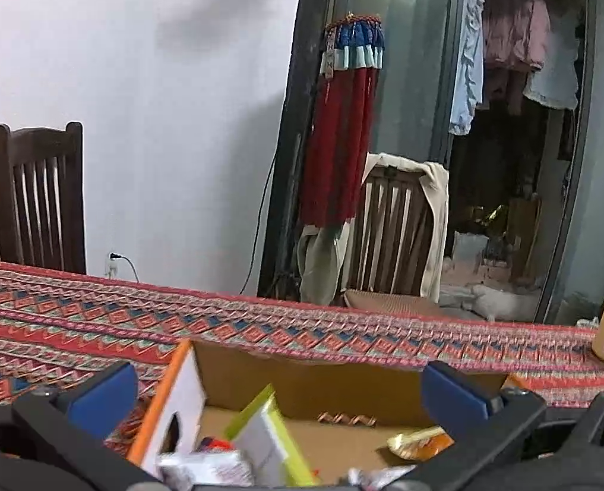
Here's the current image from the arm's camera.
1. Which is nearer in depth, the patterned tablecloth near [8, 317] or the surface at [248, 123]? Reply in plain English.
It's the patterned tablecloth near [8, 317].
2. what is distance of the surface at [438, 403] to the camera
Reply in plain English.
Around 11.9cm.
3. What's the depth of the surface at [27, 314] in this frame? Reply in plain English.
The camera is 48.3cm from the surface at [27, 314].
4. Where along the depth axis is the surface at [296, 481], counting from the camera? Reply in plain English.
It's 23.3cm away.
5. Give me the range from the camera to the surface at [18, 22]. Reply in plain English.
It's roughly 67.2cm from the lens.
6. I need to know: is the surface at [551, 285] nearer the camera than the surface at [335, 69] is?
no
7. From the surface at [551, 285], how far is the patterned tablecloth near [8, 317]? Reply in plain English.
They're about 258.5cm apart.
8. Kindly provide the distance between the surface at [438, 403] and the surface at [335, 69]. Reply in plain English.
It comes to 145.7cm.
